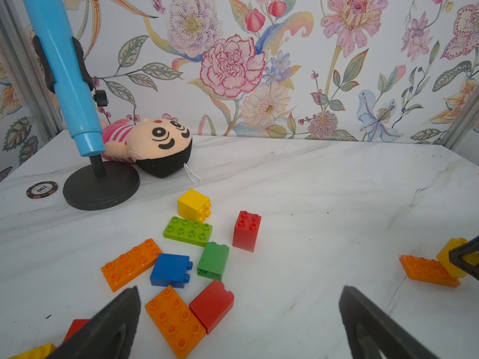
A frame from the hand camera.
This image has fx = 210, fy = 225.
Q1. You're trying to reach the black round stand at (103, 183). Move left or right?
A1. left

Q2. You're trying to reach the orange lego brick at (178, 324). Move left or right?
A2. left

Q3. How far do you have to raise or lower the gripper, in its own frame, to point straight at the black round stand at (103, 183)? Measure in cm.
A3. 6.9 centimeters down

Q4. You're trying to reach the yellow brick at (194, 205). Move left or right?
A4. left

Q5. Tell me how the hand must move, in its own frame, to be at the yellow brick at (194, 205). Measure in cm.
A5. 6.8 centimeters left / 8.0 centimeters down / 19.9 centimeters forward

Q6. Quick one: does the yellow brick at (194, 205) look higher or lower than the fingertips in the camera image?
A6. higher

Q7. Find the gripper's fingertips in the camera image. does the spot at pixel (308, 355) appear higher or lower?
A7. lower

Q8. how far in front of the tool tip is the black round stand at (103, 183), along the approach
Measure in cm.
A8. ~24.4 centimeters

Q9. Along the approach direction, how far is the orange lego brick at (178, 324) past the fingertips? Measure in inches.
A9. ~2.5 inches

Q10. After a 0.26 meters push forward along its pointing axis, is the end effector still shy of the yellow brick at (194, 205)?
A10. no

